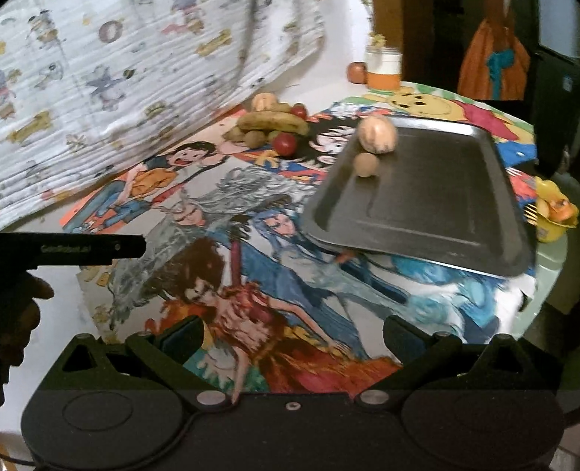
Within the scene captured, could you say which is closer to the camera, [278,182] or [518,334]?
[518,334]

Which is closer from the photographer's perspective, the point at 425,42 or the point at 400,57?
the point at 400,57

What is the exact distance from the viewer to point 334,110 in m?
0.473

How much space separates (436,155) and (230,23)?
38.1 centimetres

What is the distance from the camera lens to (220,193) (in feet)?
0.997

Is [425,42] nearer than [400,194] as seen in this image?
No

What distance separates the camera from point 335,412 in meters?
0.049

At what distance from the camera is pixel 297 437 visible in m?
0.042

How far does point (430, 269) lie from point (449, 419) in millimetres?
170

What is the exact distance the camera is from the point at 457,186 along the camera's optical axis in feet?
0.855

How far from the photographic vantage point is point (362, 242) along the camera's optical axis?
0.218m

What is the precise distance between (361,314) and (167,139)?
0.390 metres

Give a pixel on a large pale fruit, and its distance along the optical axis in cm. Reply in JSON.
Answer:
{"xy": [377, 135], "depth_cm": 31.1}

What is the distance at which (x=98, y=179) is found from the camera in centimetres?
34.5

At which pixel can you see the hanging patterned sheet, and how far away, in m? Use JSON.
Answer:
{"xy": [104, 68], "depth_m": 0.267}

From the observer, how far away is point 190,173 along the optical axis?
0.361 m

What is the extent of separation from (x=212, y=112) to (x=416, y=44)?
1.930 ft

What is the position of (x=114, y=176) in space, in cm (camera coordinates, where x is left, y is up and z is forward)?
(27.7, 9.6, 37.0)

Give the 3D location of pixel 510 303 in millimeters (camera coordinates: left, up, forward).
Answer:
(-166, -48, 155)
